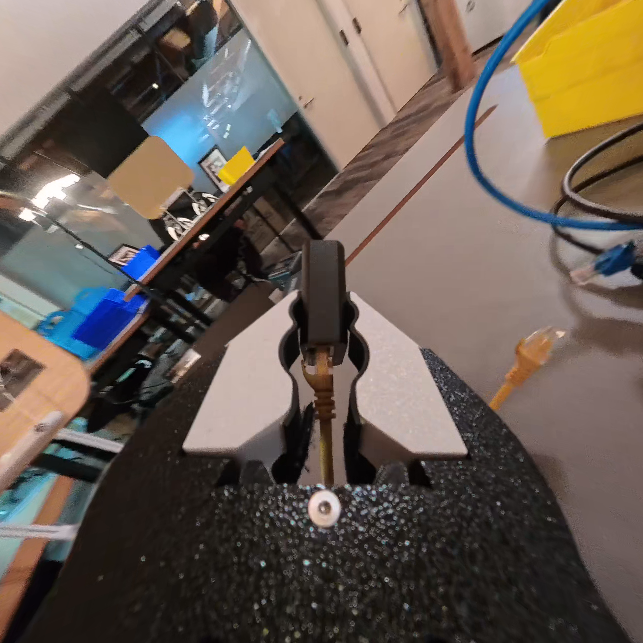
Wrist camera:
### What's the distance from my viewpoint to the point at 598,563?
I'd say 12.2 cm.

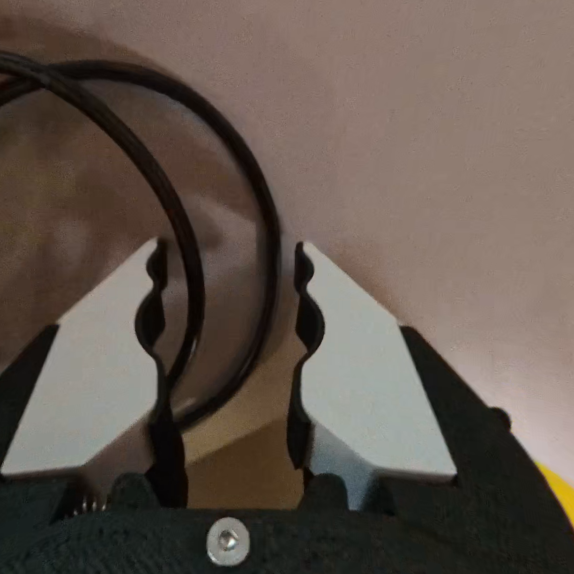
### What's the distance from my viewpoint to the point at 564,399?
I'd say 23.2 cm.

